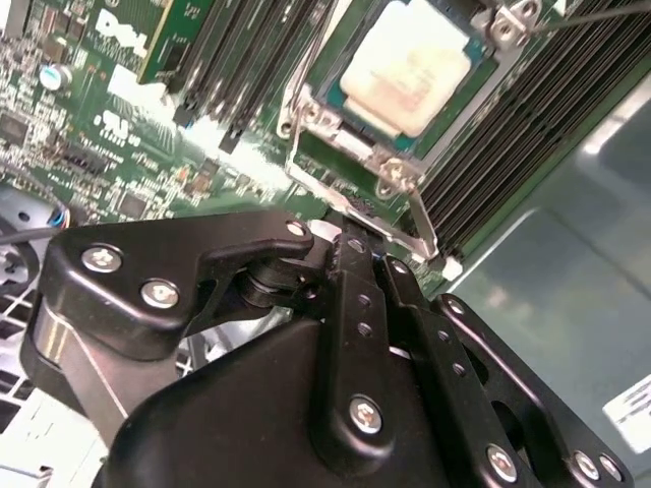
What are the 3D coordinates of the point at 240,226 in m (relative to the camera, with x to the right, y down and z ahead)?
(-0.021, -0.004, 0.103)

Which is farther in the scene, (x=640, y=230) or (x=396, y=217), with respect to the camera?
(x=396, y=217)

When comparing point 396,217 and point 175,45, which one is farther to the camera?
point 396,217

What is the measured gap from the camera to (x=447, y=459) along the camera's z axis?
0.226 ft

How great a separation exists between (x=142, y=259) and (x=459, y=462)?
0.215ft

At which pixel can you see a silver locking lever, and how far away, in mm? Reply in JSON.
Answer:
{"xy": [419, 218], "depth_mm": 194}

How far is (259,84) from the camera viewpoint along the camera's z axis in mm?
169

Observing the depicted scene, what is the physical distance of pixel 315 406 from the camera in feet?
0.211

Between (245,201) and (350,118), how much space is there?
0.213 feet

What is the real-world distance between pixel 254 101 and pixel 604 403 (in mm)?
171

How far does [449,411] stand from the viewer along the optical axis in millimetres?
73

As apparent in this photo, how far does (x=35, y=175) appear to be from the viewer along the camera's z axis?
7.42 inches

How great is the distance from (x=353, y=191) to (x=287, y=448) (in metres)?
0.152

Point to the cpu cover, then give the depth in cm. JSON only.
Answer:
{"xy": [322, 119], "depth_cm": 17.5}

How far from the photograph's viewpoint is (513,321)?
177 millimetres

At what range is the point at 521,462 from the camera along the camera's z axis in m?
0.069

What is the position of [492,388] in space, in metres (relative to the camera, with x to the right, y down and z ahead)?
(0.043, 0.037, 0.101)

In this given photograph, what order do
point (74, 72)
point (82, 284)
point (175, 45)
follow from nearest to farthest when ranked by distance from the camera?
point (82, 284) → point (175, 45) → point (74, 72)

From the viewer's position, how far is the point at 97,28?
0.519ft
